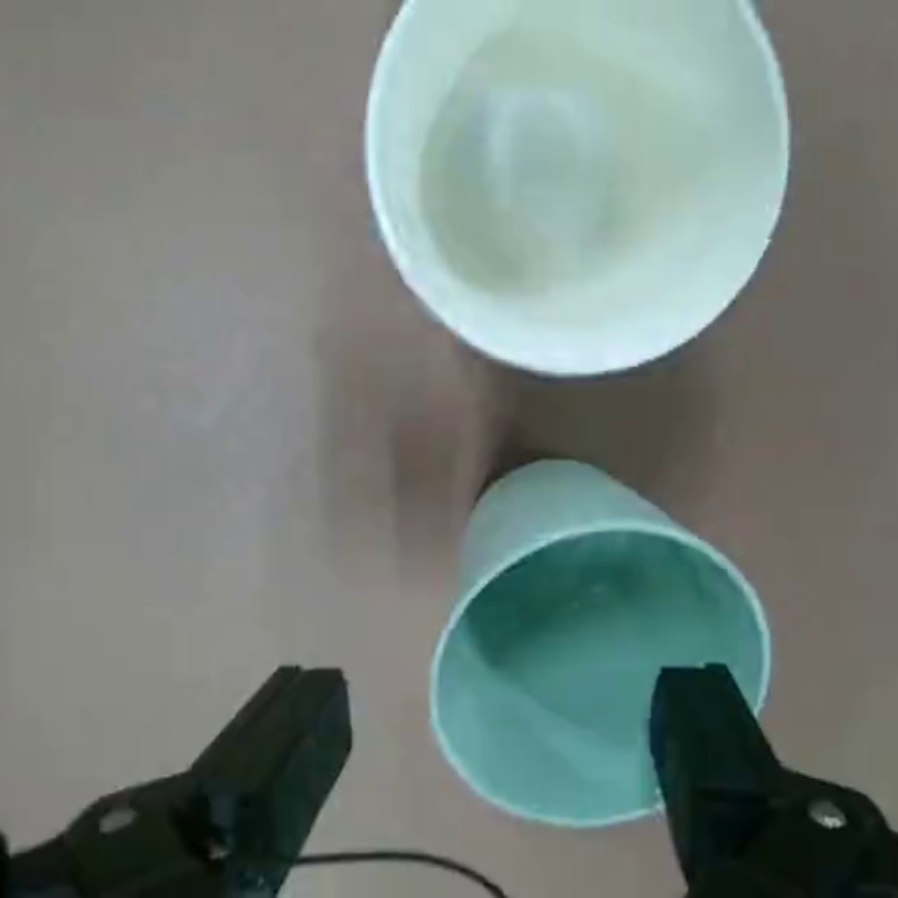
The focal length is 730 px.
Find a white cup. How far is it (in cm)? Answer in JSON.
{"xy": [579, 158], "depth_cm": 20.3}
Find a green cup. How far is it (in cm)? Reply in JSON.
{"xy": [592, 593], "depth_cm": 24.1}
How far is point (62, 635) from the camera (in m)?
0.223
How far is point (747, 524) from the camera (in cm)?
24.9
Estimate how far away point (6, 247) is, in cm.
19.3
